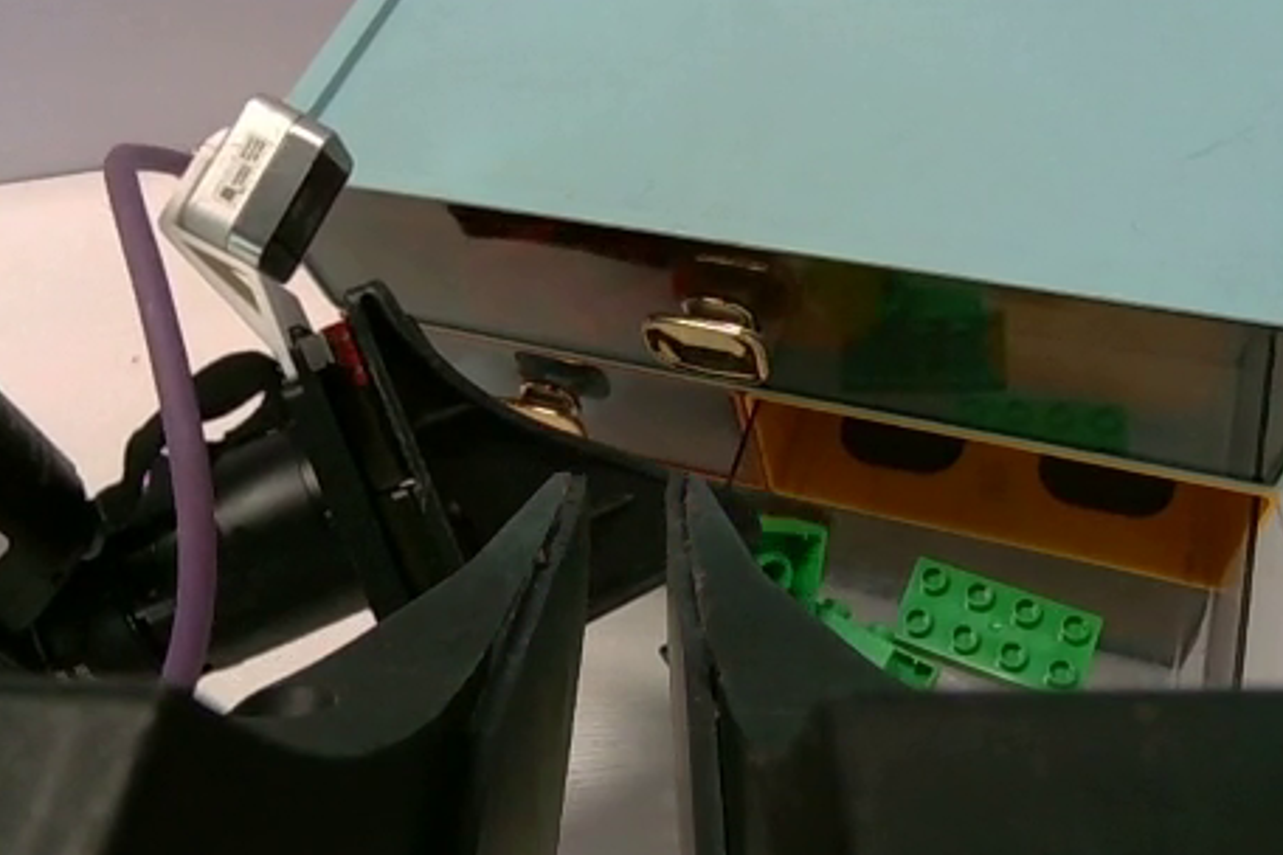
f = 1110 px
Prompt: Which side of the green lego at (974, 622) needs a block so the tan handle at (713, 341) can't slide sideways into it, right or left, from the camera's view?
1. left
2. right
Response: 1

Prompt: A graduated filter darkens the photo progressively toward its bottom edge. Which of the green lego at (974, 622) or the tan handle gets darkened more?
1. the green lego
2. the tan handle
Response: 1

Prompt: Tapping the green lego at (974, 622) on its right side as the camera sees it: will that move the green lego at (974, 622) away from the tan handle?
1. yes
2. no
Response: 2

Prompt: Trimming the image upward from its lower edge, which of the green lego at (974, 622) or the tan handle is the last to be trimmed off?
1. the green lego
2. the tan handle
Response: 2

